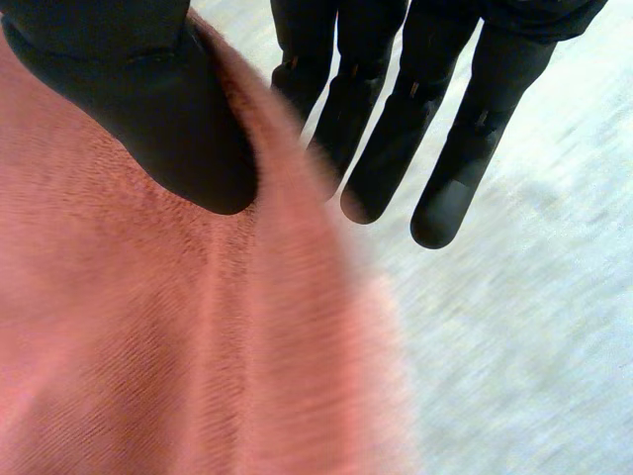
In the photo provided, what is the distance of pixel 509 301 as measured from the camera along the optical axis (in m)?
0.508

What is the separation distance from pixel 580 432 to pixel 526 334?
0.414ft

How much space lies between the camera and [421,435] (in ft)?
1.603

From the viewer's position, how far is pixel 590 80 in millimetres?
530

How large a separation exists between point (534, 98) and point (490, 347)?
13.69 inches

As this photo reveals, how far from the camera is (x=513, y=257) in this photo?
1.691 feet

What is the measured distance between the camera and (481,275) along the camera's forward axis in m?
0.518

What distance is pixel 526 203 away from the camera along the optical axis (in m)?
0.523

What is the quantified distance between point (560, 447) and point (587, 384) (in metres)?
0.084

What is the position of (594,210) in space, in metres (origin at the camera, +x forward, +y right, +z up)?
(0.510, 0.373, 0.032)

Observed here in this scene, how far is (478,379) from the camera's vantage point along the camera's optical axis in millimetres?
499

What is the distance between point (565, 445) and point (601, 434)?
0.045 m

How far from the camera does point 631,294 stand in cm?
49.2

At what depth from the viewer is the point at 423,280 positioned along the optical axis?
1.733 feet

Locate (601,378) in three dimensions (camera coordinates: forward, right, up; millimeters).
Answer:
(479, 359, -179)

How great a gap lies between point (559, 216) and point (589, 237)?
0.151ft

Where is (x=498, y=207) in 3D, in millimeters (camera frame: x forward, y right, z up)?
(528, 253, 37)

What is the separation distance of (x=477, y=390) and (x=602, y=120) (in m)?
0.400
